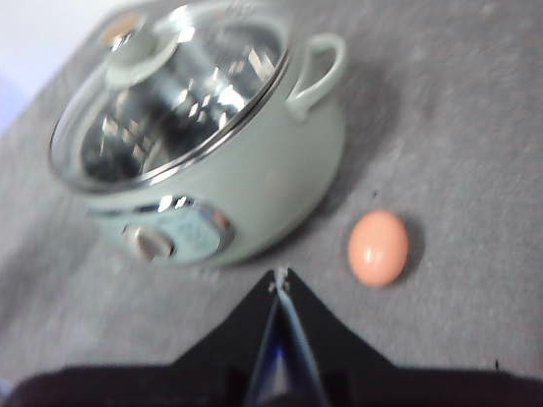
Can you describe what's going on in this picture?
A pale green electric cooking pot with a clear lid and a control knob sits on a dark grey surface, with a brown egg resting beside it. A dark gripper reaches in from the bottom of the view. The picture is tilted, so the pot appears to lean.
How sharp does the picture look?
Soft and rather blurry
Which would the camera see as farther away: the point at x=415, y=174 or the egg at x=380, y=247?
the point at x=415, y=174
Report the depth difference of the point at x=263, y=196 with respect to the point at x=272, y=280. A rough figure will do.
216 mm
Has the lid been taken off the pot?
No, the lid is still on the pot.
